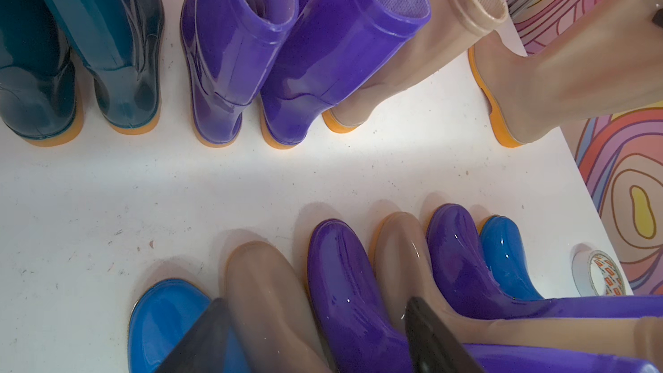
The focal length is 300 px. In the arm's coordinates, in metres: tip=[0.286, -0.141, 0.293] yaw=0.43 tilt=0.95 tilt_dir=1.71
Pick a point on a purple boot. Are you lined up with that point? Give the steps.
Purple boot: at (239, 12)
Going straight down, the gripper lands at: (223, 297)
Gap right in the image ≈ -0.035 m (as if seen from straight overhead; perspective puts the point's pixel right of the landing spot)
Gap up in the image ≈ 0.126 m
Image right, in the arm's axes = (cos(yaw), sin(yaw)) = (cos(0.43), sin(0.43)) = (0.909, 0.417)
Image up, in the arm's axes = (-sin(yaw), cos(yaw)) = (-0.417, 0.909)
Move = gap right · image right + gap up · image up = -0.035 · (0.909, 0.417) + 0.126 · (-0.417, 0.909) = (-0.084, 0.100) m
New position = tip + move = (0.286, -0.141) + (-0.084, 0.100) = (0.202, -0.041) m
Length of the move = √((-0.084)² + 0.100²) = 0.131 m
Lined up (within 0.02 m)? 0.131 ≥ 0.02, so no
